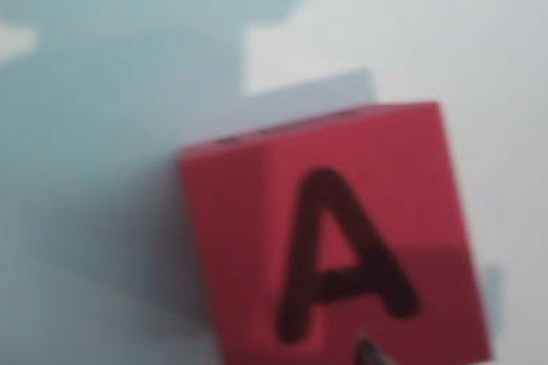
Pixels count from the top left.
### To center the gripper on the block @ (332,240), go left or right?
right

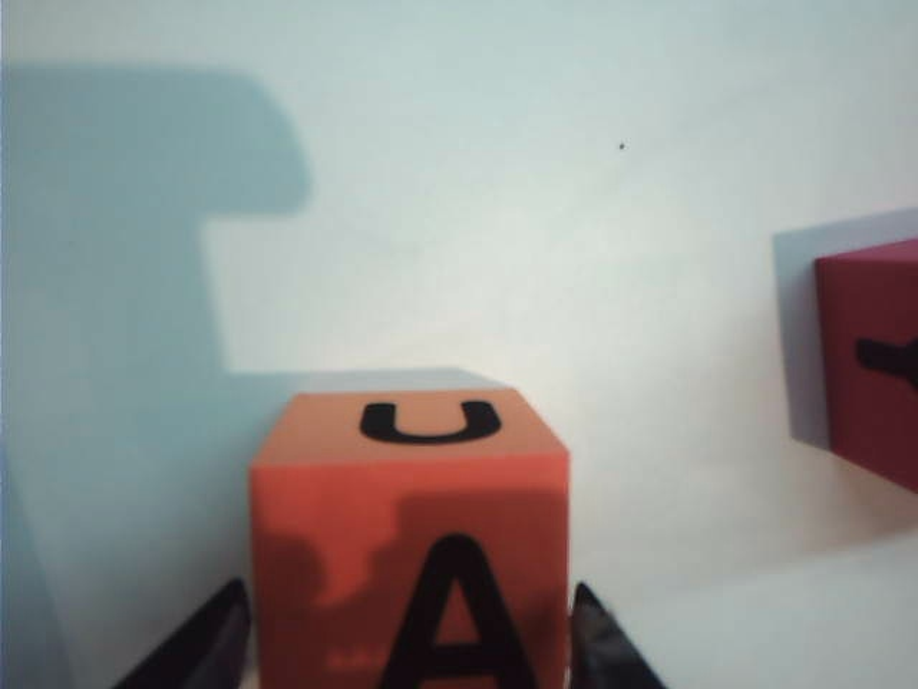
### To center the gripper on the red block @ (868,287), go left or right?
right

